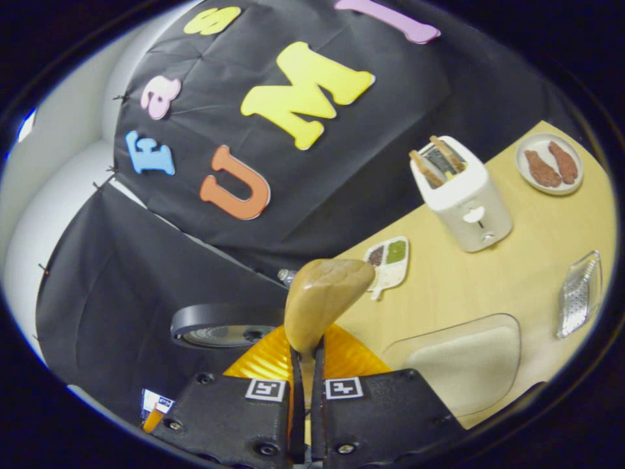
The divided grain tray at column 387, row 261 is how far from the camera, in millimeters? ~554mm
quick check: the spot at column 267, row 290 or the spoon at column 324, row 297 closer to cam? the spoon at column 324, row 297
From this vantage point, how far off is the spot at column 418, row 352, in millimeters? ~309mm
